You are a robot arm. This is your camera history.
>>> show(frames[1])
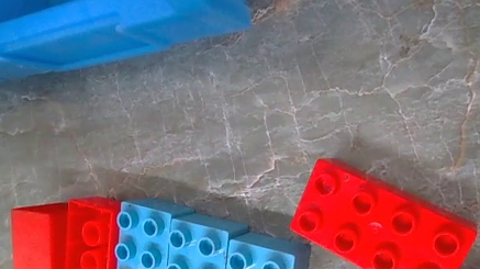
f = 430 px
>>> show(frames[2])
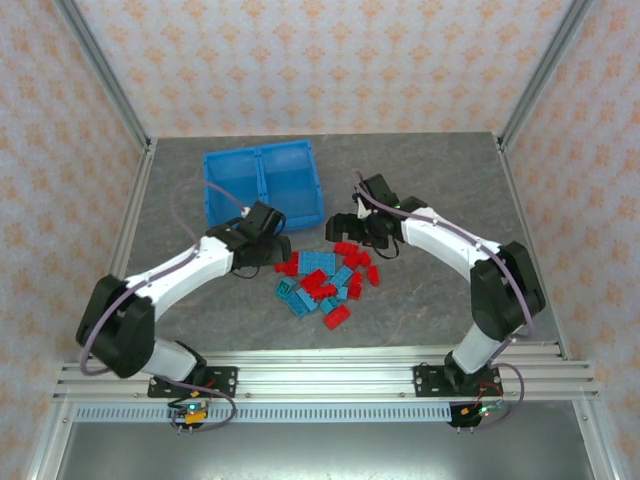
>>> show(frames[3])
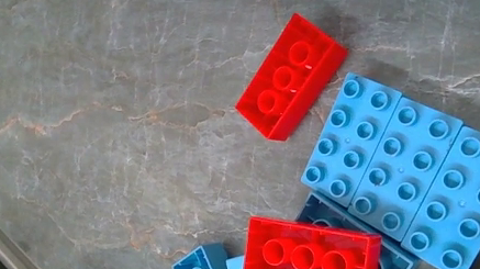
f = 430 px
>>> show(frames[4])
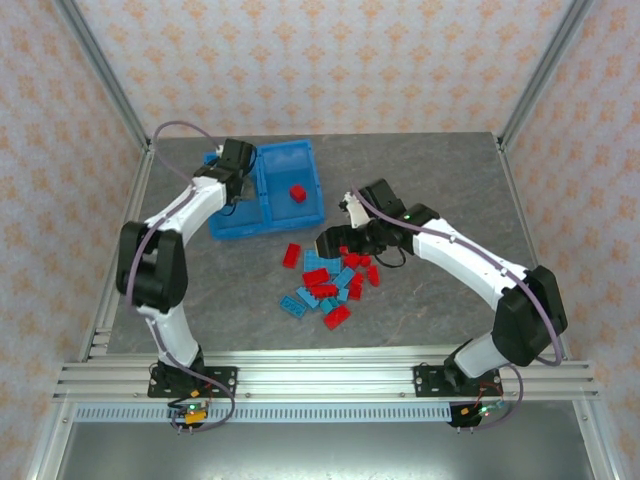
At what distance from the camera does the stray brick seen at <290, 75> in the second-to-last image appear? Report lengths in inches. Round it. Roughly 10 inches from the viewpoint.
